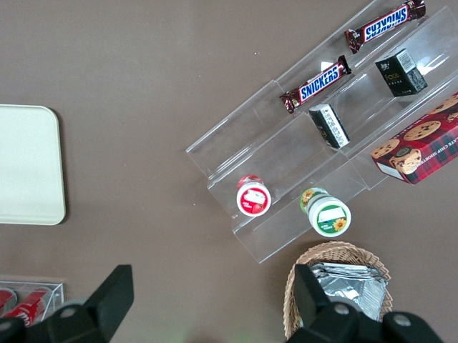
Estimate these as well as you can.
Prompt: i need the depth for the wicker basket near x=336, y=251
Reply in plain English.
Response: Maybe 62.3cm.

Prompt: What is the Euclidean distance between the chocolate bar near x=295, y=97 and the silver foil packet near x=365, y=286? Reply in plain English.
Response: Estimated: 40.5cm.

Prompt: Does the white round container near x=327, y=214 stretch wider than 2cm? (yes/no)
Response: Yes.

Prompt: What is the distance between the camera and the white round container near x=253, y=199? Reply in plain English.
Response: 40.6cm or so.

